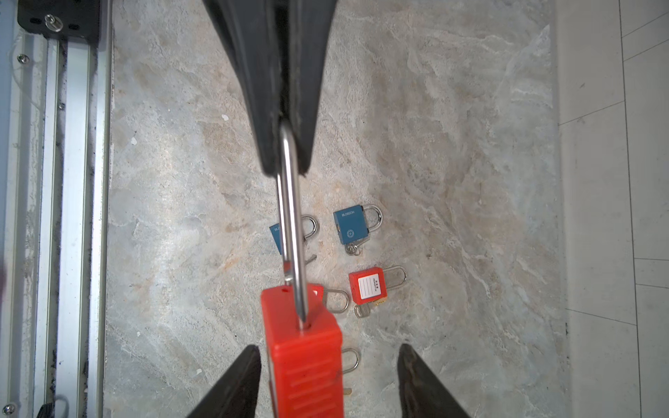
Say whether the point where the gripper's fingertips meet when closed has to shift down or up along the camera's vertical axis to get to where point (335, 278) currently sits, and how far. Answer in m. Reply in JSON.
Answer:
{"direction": "down", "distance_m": 0.022}

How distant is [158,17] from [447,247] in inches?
19.85

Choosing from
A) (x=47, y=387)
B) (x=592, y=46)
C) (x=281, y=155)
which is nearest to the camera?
(x=281, y=155)

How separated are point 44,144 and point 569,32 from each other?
0.85 metres

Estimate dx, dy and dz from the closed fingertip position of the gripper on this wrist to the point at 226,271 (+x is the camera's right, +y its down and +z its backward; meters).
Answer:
(-0.124, 0.007, -0.212)

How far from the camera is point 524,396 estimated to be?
40.4cm

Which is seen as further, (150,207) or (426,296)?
(426,296)

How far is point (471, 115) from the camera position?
0.40m

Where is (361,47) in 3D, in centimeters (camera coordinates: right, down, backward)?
(6.0, -25.4, -35.8)

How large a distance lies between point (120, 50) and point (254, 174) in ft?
0.69

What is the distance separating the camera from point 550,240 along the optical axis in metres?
0.43

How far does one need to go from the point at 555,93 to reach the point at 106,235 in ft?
2.48

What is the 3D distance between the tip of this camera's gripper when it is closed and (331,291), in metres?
0.24

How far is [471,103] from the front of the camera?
399 millimetres

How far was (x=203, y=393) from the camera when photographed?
296 mm

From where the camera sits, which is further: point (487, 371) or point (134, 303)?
point (487, 371)

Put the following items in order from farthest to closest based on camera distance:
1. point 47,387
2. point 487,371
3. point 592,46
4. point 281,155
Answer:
point 592,46
point 487,371
point 47,387
point 281,155

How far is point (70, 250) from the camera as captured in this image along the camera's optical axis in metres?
0.27

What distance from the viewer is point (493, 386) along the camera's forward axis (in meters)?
0.39

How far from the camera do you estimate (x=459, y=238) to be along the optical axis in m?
0.39

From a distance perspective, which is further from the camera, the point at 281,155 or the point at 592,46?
the point at 592,46

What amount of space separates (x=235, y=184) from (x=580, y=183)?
0.60m

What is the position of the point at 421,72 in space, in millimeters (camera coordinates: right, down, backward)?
(161, -231, -380)

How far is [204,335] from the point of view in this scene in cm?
29.9

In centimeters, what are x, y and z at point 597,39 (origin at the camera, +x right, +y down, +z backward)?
(48.3, -30.6, -41.6)

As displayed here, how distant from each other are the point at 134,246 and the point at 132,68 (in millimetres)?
205

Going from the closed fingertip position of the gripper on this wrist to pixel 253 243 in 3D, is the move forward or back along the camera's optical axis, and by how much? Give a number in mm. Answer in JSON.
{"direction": "forward", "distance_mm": 221}
